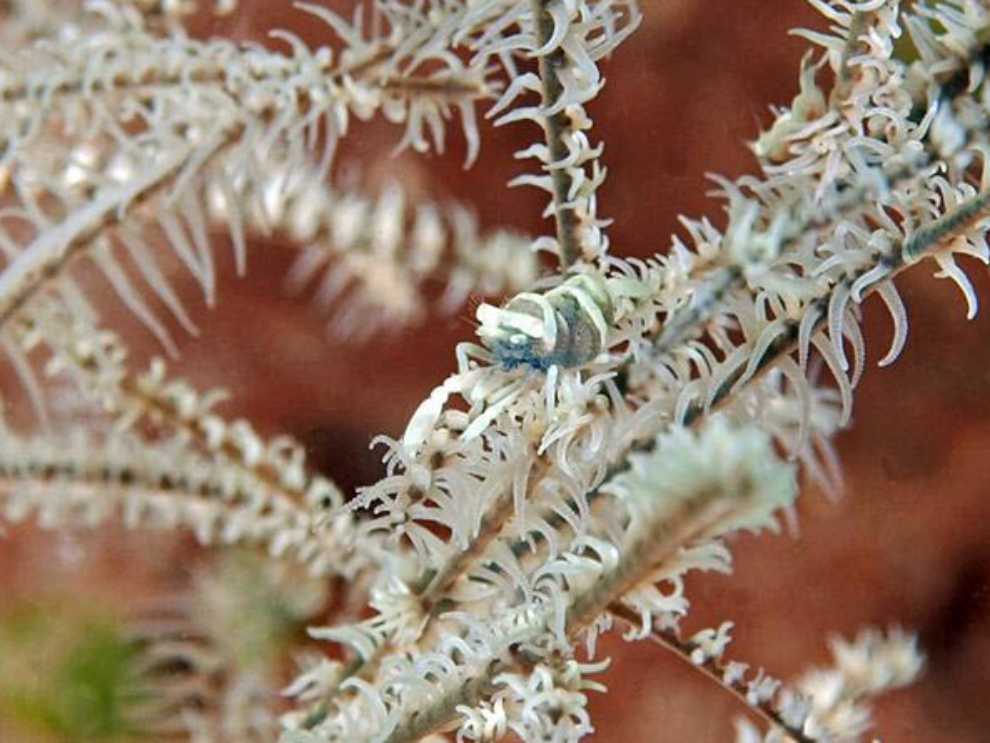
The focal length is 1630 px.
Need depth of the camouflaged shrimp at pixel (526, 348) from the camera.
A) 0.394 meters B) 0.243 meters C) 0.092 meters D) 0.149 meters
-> C) 0.092 meters
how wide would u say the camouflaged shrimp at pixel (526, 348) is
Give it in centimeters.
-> 0.7 centimeters
